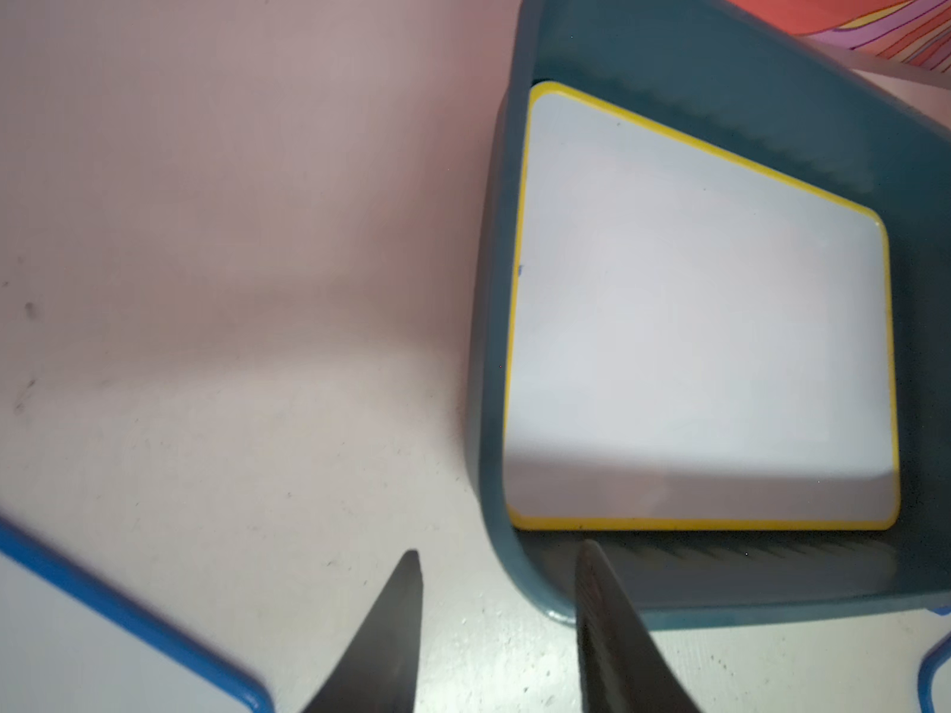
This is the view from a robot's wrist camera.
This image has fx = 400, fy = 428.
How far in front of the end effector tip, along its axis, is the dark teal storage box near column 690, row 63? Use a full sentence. Along where the gripper points, the separation between its tips and the dark teal storage box near column 690, row 63 is 18 centimeters.
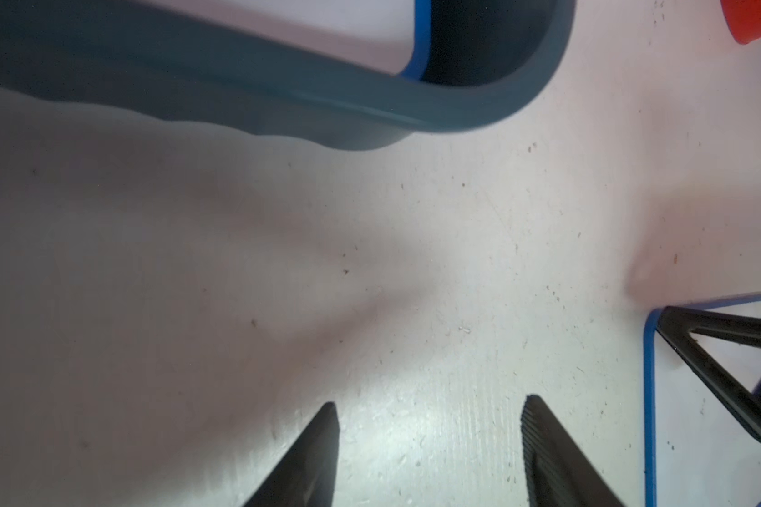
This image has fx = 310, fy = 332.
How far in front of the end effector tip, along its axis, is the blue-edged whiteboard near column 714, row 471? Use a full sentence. Along where the gripper points, the separation between its tips and the blue-edged whiteboard near column 714, row 471 is 10 centimeters.
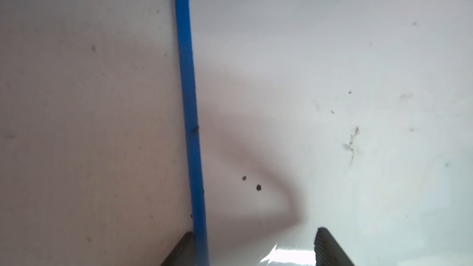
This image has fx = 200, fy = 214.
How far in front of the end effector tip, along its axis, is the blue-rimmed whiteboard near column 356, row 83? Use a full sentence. Along where the gripper points, the separation between its tips and the blue-rimmed whiteboard near column 356, row 83 is 5 centimeters.
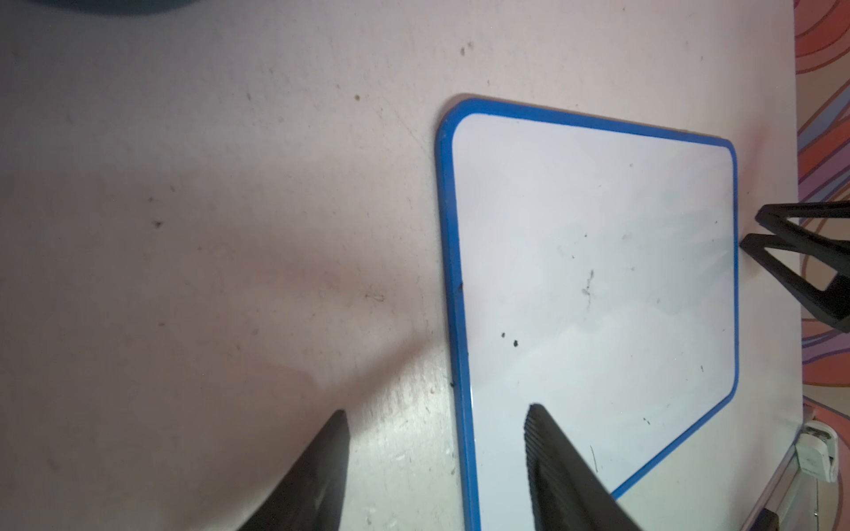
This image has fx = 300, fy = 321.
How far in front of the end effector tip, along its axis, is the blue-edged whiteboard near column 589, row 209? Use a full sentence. Along where the gripper points, the separation between its tips and the blue-edged whiteboard near column 589, row 209 is 10 centimeters.
